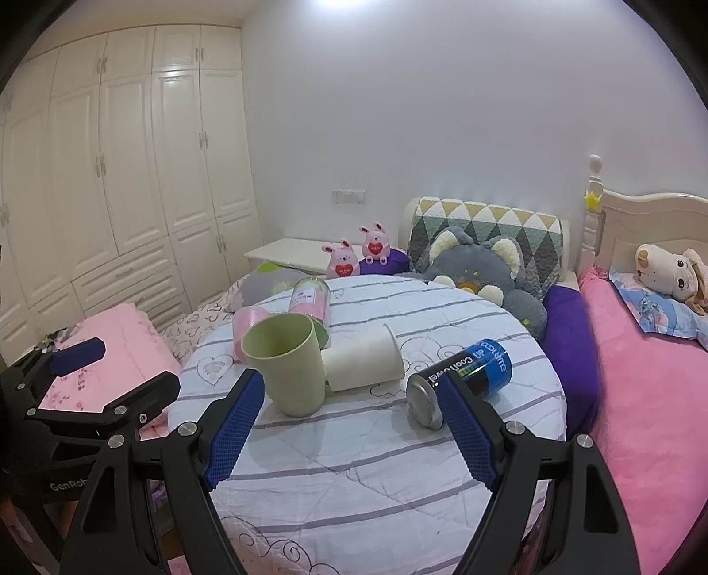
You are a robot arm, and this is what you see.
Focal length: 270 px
<question>Compared to pixel x=225, y=453, how much farther from the lens is pixel x=453, y=408? Roughly is fine.</question>
<answer>24 mm.</answer>
<question>Figure out whether pixel x=188, y=187 or pixel x=220, y=208 is nearer the camera.</question>
<answer>Pixel x=188, y=187.</answer>
<question>distance from pixel x=225, y=453 to pixel x=241, y=291? Roughly is fine.</question>
<answer>1468 mm.</answer>
<question>Identify the one closer to the camera: pixel x=480, y=418 or pixel x=241, y=291.</question>
<answer>Pixel x=480, y=418.</answer>
<question>I'd like the distance from the camera to pixel x=393, y=435. Roughly is fine.</question>
<answer>260 mm.</answer>
